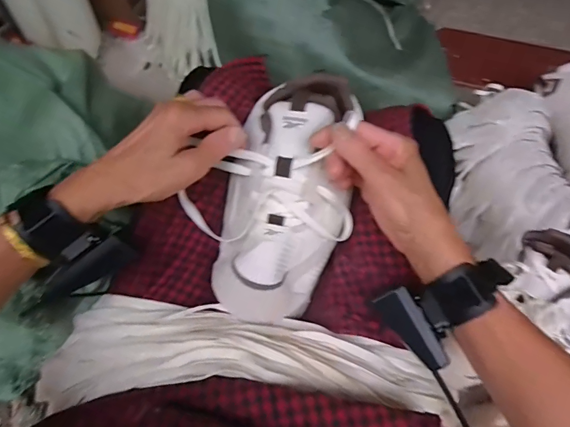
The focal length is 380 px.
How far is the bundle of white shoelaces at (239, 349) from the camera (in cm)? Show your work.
Endpoints: (36, 388), (441, 391)
Physical size ≈ 35.2 cm
Size in pixels = sqrt((441 - 36)^2 + (391 - 388)^2) = 405 px
Depth = focal length * physical size / size in pixels = 380 * 35.2 / 405 = 33.0 cm
